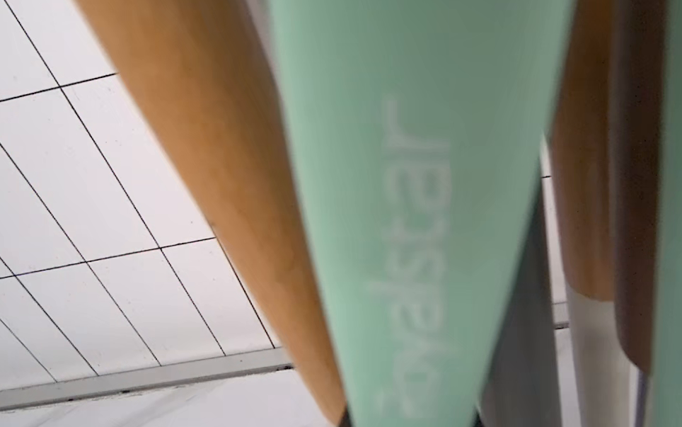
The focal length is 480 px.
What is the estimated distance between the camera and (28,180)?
1.475 ft

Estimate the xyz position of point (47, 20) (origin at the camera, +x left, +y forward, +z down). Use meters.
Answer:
(0.206, 0.356, -0.130)

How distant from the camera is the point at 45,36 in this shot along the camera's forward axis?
1.194ft

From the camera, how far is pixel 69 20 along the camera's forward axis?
353 mm

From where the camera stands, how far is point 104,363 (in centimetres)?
59.6

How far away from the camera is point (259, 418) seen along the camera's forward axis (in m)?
0.477

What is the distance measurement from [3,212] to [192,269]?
167 mm

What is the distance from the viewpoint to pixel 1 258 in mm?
513

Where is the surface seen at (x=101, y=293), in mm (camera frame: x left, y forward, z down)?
(232, 527, 69)

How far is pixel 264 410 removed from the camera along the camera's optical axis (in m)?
0.481

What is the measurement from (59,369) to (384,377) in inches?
25.20

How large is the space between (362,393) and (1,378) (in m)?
0.692

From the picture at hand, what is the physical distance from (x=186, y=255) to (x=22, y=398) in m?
0.286

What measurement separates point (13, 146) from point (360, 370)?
45.7 centimetres

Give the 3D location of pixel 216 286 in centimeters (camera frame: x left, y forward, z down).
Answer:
(11.7, 50.3, 6.2)

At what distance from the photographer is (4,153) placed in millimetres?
436

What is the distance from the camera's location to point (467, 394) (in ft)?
0.224
